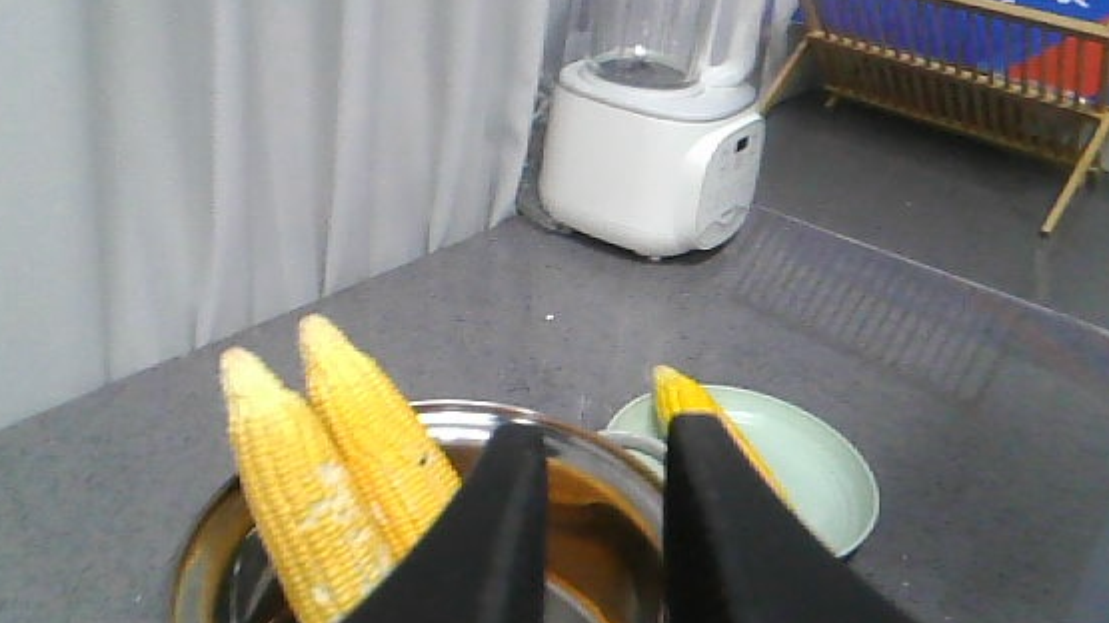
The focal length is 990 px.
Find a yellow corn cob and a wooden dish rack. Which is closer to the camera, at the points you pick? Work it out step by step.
Yellow corn cob: pixel (330, 554), depth ≈ 44.6 cm
Wooden dish rack: pixel (1018, 78), depth ≈ 132.6 cm
Depths: 44.6 < 132.6
Answer: yellow corn cob
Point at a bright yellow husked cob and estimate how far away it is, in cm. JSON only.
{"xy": [676, 394], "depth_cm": 74.4}
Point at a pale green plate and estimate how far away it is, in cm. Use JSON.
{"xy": [828, 478], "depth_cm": 74.1}
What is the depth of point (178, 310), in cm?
78.7
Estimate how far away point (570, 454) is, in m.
0.540
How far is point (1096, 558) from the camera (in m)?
0.719
